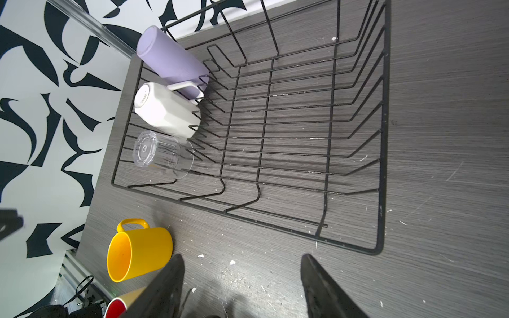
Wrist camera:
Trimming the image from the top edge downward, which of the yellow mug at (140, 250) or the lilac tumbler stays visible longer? the yellow mug
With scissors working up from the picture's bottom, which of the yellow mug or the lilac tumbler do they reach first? the yellow mug
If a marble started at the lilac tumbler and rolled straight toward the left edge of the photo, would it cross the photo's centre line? no
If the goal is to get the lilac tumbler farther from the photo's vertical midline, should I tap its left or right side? right
